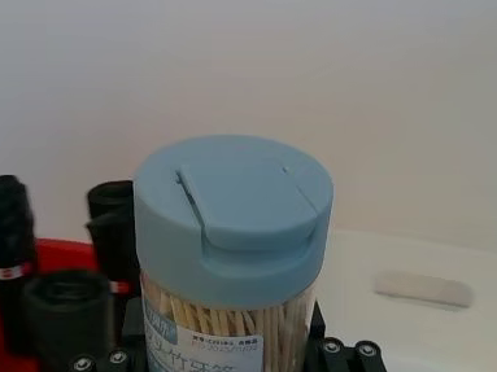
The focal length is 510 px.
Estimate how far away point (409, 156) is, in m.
0.46
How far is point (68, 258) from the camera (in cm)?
47.8
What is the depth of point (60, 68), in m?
0.52
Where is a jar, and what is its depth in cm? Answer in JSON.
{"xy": [230, 206], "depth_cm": 10.4}
